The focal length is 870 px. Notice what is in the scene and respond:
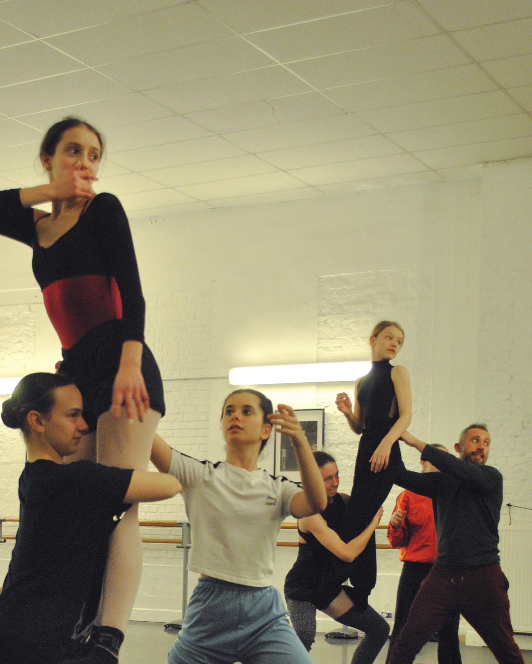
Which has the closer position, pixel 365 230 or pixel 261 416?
pixel 261 416

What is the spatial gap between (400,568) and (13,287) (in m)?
6.01

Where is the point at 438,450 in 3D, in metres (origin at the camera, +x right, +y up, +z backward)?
(1.06, -0.73, -5.32)

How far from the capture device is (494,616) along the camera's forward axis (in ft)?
17.0

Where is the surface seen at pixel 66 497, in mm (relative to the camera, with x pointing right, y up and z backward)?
(-550, -457, -2389)

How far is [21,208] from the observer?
8.07 ft

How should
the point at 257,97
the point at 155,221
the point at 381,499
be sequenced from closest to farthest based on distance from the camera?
1. the point at 381,499
2. the point at 257,97
3. the point at 155,221

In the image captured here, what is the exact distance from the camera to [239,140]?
8.11 metres

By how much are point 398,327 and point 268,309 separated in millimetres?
4190

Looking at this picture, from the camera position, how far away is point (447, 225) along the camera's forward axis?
8828 millimetres

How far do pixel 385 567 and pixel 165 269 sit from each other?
4.25 meters

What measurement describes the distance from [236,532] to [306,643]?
2.12 m

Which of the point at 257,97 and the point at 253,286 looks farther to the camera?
the point at 253,286

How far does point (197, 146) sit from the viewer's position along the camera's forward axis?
8.27 m

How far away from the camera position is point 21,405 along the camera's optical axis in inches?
97.4

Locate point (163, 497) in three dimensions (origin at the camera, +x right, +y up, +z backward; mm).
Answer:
(-289, -466, -2438)

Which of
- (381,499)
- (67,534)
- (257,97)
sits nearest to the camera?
(67,534)

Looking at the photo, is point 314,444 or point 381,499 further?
point 314,444

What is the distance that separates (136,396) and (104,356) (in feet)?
0.84

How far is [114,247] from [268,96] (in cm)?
513

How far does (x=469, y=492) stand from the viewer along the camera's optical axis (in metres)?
5.53

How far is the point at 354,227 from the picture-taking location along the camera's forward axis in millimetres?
9320

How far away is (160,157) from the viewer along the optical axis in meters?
8.57
